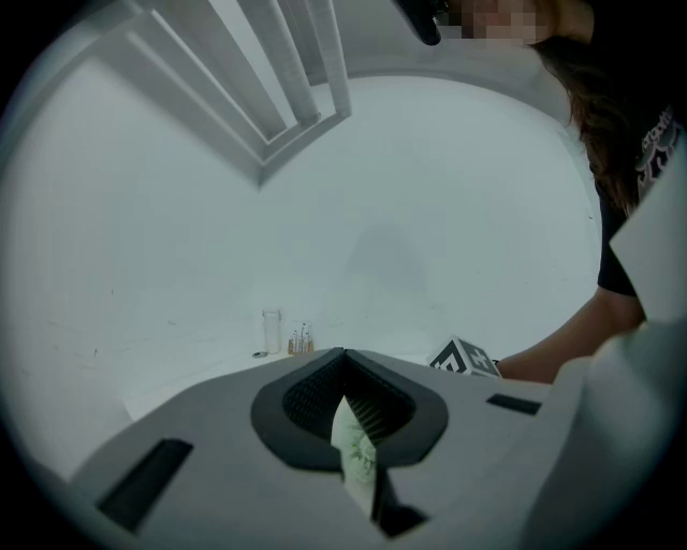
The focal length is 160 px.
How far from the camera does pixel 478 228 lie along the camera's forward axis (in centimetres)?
56.0

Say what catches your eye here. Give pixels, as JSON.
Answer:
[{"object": "small pale leaf scrap", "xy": [353, 446]}]

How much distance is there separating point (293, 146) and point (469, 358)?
1.074 meters

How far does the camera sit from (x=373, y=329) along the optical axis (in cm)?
61.0

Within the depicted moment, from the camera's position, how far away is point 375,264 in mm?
625

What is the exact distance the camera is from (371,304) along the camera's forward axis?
61.7 centimetres

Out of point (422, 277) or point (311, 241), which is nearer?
point (422, 277)

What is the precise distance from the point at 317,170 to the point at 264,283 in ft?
1.938

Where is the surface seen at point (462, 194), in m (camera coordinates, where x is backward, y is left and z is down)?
(-0.579, -0.516, -0.342)

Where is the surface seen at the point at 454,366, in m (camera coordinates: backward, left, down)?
(-0.148, -0.125, 0.107)

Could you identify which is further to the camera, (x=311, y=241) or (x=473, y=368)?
(x=311, y=241)

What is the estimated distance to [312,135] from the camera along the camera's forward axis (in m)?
0.723

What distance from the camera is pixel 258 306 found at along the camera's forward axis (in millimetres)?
698

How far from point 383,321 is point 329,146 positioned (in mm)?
869

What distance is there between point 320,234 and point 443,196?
1.834 ft

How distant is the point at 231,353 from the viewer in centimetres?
52.7

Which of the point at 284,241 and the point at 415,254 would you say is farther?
the point at 284,241

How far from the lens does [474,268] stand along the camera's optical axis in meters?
0.555
